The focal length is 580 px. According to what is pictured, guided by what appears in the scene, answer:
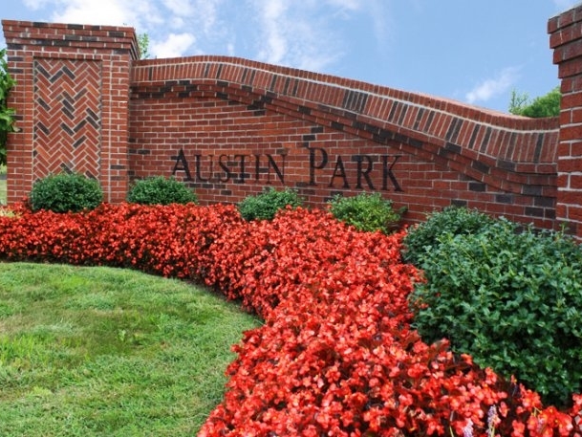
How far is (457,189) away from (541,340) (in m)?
3.90

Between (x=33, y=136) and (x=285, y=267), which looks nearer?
(x=285, y=267)

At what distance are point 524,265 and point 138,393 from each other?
237 centimetres

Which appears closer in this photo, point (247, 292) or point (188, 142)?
point (247, 292)

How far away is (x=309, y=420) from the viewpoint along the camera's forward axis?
235 centimetres

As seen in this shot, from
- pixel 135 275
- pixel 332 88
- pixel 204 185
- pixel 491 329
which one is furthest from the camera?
pixel 204 185

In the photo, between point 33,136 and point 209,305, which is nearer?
point 209,305

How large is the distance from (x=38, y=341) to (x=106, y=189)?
18.7ft

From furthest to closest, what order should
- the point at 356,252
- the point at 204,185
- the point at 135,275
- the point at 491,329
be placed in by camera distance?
the point at 204,185
the point at 135,275
the point at 356,252
the point at 491,329

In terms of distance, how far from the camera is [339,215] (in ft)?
22.5

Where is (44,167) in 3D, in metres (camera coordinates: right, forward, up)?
(-4.19, 9.95, 0.86)

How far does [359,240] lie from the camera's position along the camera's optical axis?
531cm

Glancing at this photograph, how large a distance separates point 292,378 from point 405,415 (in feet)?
1.94

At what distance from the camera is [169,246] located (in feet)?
23.1

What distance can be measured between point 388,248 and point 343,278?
1310 mm

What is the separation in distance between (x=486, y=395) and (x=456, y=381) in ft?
0.43

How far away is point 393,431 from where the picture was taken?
7.39 ft

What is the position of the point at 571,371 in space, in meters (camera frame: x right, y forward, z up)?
(1.26, 2.60, -0.69)

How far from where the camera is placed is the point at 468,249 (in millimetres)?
3314

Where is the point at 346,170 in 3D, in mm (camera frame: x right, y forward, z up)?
(728, 7649, 628)

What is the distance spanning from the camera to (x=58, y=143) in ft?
32.7

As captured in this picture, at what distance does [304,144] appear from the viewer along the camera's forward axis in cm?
818

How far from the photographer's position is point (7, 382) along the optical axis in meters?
3.81
